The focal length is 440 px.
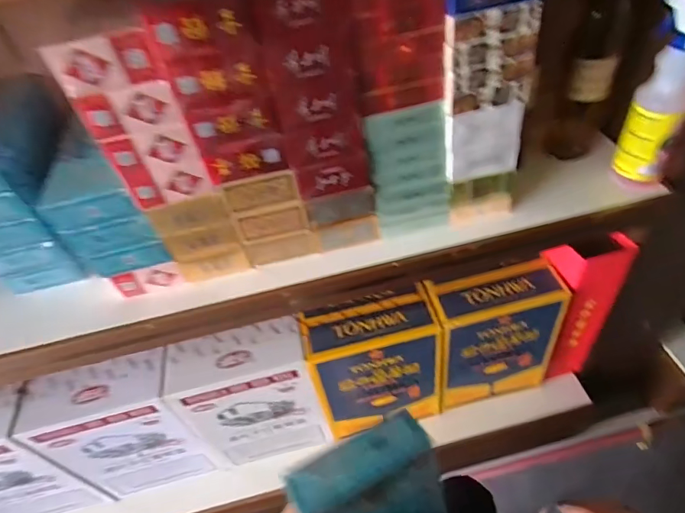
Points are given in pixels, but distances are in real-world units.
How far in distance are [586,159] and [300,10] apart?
0.519 meters

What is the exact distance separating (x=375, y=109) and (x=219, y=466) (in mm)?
807

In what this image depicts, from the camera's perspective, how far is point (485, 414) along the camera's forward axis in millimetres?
1012

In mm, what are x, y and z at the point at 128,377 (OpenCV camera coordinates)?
(-365, 209, 775)

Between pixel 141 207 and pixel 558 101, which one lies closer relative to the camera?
pixel 141 207

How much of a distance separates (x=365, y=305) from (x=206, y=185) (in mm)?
389

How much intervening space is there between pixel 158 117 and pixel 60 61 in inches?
3.42

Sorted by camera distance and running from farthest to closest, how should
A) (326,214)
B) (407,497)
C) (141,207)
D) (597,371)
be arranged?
1. (597,371)
2. (326,214)
3. (141,207)
4. (407,497)

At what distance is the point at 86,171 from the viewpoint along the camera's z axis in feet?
1.789

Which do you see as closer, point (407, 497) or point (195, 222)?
point (407, 497)

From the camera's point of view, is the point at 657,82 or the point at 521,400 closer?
the point at 657,82

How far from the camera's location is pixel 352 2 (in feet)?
1.426

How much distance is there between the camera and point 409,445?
281mm

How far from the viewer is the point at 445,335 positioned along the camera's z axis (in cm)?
77.2

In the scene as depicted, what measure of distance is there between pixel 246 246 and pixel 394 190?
0.683 ft

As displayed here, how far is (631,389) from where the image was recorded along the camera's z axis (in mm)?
1132

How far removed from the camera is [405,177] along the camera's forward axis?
582 mm

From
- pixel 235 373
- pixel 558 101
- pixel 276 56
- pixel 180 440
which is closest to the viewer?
pixel 276 56

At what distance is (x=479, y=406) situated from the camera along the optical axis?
100.2cm

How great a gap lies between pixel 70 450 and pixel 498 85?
88.5cm

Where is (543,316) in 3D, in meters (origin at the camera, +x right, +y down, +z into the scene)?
(0.378, 0.113, 0.810)

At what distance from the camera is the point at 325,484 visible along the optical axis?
0.266m

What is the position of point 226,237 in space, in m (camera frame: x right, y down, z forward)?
(-0.149, -0.024, 0.587)
